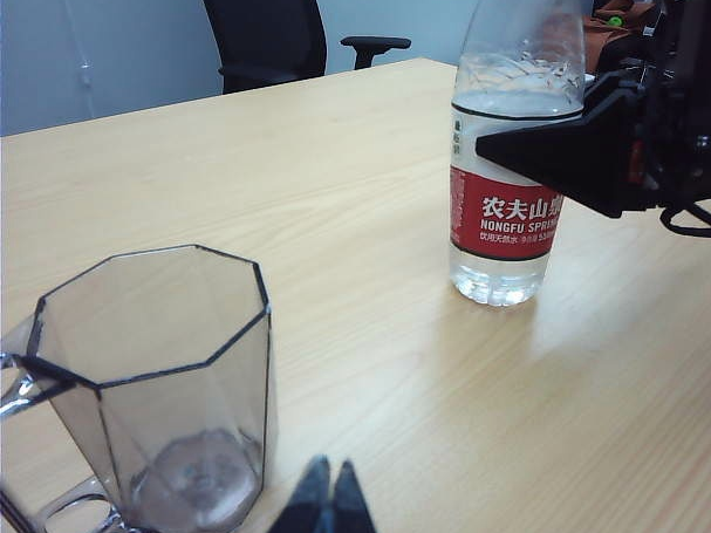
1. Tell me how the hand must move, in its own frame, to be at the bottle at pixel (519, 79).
right: 7.6 centimeters, up: 3.1 centimeters, forward: 22.1 centimeters
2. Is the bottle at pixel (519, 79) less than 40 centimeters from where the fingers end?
yes
